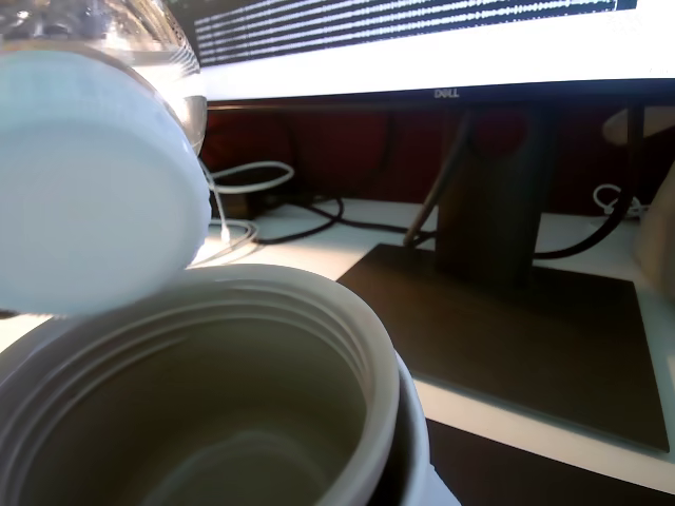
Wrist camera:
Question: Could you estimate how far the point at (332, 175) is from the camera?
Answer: I'd say 22.4 inches.

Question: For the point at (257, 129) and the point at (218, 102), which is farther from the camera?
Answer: The more distant is the point at (257, 129).

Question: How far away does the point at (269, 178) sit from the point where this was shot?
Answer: Looks like 21.6 inches.

